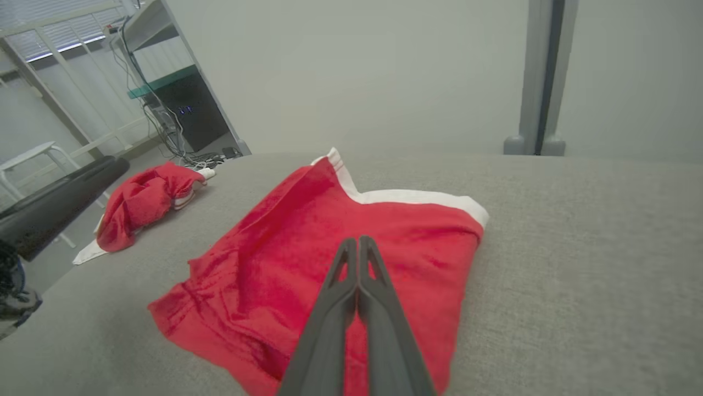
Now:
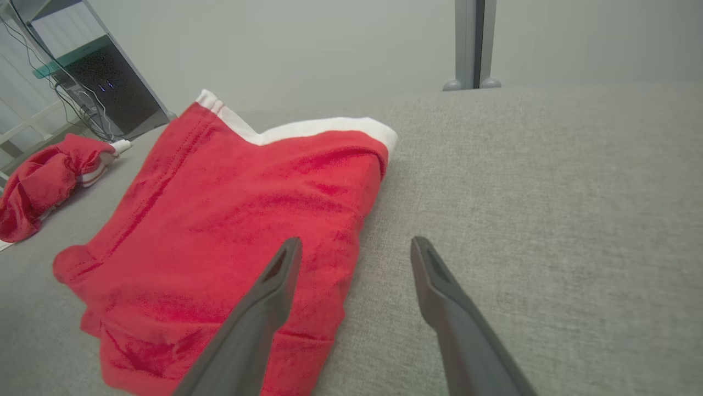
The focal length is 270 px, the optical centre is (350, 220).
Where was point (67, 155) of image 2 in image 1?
[165, 180]
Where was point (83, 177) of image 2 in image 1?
[176, 201]
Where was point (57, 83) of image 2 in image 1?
[145, 104]
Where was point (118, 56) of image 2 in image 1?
[199, 84]
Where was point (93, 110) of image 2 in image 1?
[172, 129]
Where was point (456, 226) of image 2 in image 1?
[543, 310]
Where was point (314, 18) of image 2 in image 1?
[384, 71]
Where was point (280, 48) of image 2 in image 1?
[348, 94]
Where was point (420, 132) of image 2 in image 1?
[498, 201]
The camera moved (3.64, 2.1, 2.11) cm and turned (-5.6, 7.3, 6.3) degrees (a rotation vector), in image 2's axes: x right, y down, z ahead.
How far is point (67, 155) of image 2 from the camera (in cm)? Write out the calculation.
In image 1: (165, 180)
Lens distortion: too large to triangulate
Estimated depth ≈ 34.5 cm
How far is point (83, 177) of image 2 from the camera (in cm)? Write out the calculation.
In image 1: (176, 201)
Lens distortion: too large to triangulate
Estimated depth ≈ 34.1 cm
